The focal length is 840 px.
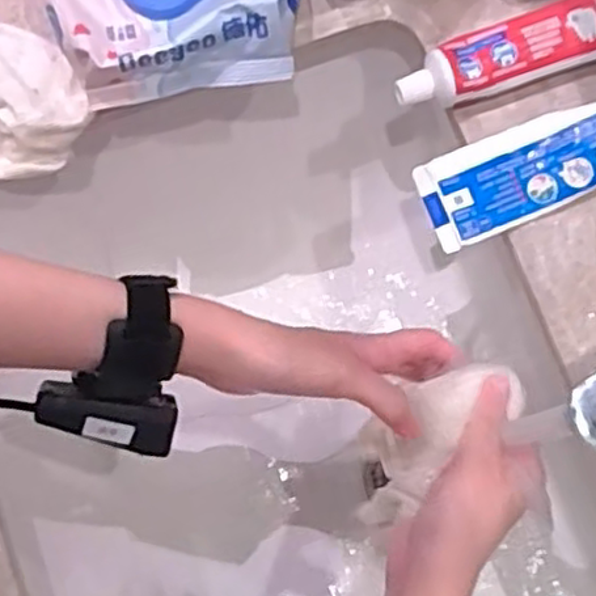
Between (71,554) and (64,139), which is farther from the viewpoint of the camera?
(71,554)

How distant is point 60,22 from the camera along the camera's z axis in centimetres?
44.9

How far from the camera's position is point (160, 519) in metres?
0.571

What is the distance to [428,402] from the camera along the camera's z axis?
1.478ft

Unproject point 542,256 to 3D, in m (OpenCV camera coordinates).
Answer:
(0.135, -0.023, 0.463)

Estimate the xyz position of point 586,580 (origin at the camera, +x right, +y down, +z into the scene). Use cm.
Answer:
(20.3, 19.9, 58.5)

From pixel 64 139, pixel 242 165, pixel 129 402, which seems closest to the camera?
pixel 129 402

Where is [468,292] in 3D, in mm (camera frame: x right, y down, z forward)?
(126, -4, 621)

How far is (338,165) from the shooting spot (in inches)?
23.59

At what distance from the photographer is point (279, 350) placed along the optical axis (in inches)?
16.20

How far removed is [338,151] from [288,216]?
2.37 inches

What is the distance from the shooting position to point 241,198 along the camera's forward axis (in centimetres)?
59.5

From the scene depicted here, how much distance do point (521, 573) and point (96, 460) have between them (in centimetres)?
31.0

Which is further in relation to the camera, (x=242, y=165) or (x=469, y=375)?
(x=242, y=165)

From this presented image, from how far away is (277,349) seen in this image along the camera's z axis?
411 mm

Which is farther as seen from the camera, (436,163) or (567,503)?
(567,503)

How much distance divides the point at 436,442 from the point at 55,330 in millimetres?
202

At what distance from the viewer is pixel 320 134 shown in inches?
22.81

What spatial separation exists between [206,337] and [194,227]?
20.8cm

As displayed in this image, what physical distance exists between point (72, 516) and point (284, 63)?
1.003 ft

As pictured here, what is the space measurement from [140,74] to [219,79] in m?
0.042

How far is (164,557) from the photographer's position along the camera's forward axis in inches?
22.20

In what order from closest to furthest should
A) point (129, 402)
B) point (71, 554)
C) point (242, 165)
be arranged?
point (129, 402)
point (71, 554)
point (242, 165)
